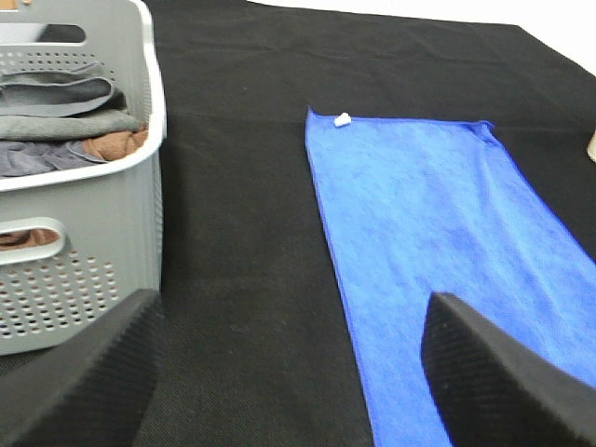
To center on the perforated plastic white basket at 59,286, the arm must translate left.
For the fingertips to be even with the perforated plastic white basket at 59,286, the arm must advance 8.1 in.
